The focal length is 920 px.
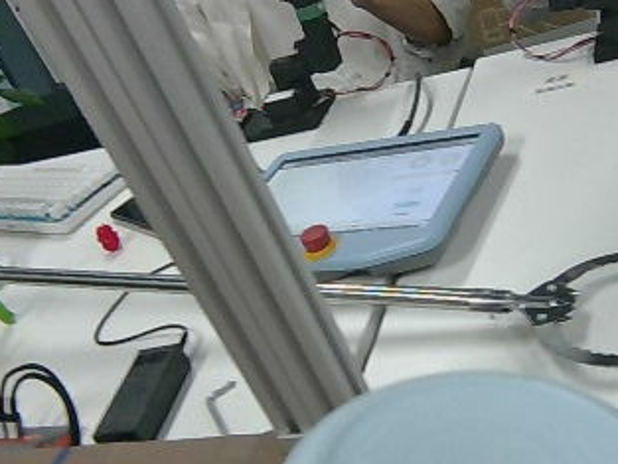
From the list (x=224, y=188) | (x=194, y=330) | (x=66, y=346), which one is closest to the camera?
(x=224, y=188)

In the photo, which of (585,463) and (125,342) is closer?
(585,463)

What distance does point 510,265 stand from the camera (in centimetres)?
79.3

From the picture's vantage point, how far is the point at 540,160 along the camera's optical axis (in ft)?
2.99

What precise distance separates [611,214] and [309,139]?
472mm

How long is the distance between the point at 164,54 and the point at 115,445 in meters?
0.36

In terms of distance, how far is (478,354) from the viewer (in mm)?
718

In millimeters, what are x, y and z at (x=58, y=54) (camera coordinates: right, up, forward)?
(-117, 84, 446)

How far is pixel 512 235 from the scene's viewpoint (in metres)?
0.83

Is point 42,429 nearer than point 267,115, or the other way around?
point 42,429

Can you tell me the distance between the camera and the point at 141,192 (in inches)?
19.14

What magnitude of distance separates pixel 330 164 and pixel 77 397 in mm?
356

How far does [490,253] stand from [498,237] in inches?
0.92

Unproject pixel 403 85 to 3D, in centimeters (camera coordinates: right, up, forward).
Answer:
(12.3, 19.0, 118.7)

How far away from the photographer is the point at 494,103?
1051 millimetres

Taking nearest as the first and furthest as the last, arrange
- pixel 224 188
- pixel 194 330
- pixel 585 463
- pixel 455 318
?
pixel 585 463 < pixel 224 188 < pixel 455 318 < pixel 194 330

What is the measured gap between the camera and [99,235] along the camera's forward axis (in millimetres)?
1130

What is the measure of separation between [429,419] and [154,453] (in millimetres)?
561

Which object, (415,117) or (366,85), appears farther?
(366,85)

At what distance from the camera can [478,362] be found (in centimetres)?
71.1

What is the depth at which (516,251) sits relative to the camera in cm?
80.6

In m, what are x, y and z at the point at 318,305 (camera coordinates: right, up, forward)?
(0.006, -0.042, 0.525)

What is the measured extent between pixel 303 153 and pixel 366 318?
1.042ft
